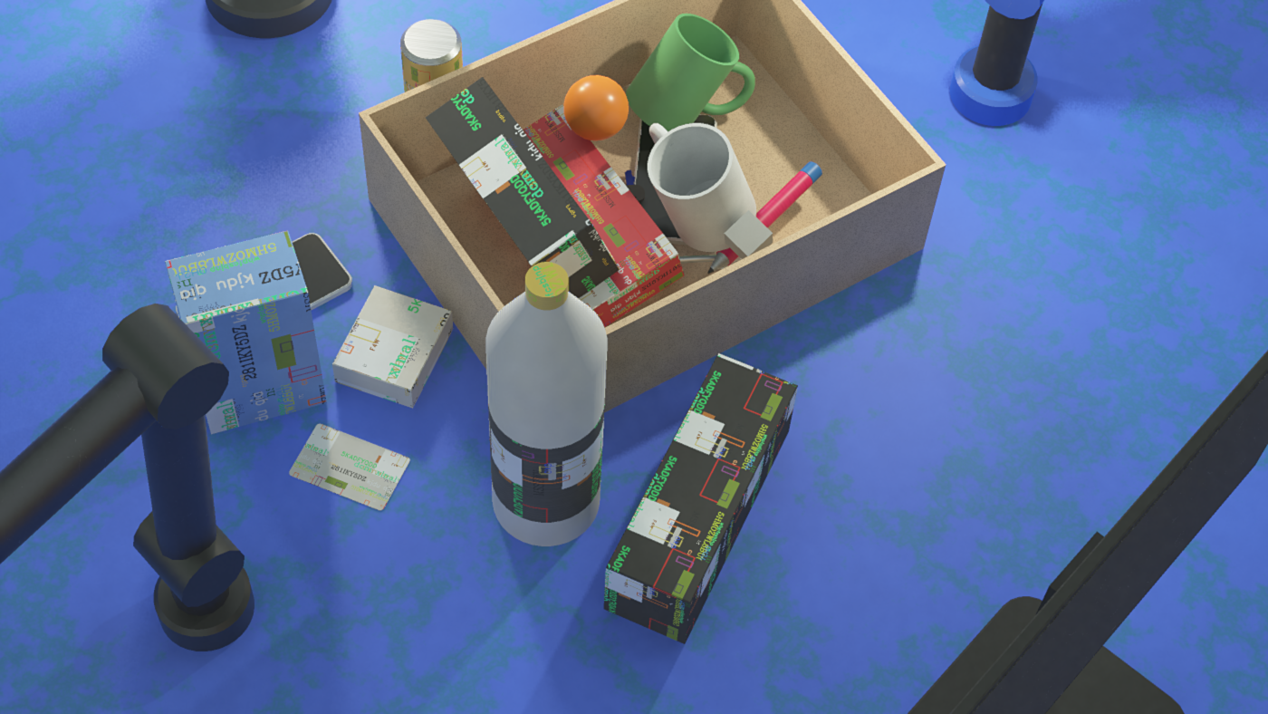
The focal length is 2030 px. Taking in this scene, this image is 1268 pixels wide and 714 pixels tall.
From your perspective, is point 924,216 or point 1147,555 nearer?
point 1147,555

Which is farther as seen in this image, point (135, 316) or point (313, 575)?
point (313, 575)

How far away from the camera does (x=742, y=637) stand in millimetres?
1602

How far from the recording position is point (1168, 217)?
1847mm

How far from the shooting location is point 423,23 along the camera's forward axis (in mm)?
1763

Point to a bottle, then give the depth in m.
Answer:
[546,410], 1.465 m

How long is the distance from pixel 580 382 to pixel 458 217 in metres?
0.408

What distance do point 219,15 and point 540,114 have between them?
1.066 ft

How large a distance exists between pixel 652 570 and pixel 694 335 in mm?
236

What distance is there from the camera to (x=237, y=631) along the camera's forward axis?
1.574 m

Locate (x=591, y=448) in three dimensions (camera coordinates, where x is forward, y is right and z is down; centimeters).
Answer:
(154.4, -3.2, 6.9)

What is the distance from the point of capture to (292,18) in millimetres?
1906

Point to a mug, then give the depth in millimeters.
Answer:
(687, 74), 1793 millimeters

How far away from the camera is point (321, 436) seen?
1.687 meters

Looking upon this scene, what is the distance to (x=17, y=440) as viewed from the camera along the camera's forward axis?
1.675m

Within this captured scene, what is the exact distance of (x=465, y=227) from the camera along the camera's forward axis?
1.807 metres

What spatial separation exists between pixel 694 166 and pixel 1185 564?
1.740ft

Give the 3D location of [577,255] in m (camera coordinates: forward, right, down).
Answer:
(1.665, -0.046, -0.083)

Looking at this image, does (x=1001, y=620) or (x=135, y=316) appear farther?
(x=1001, y=620)
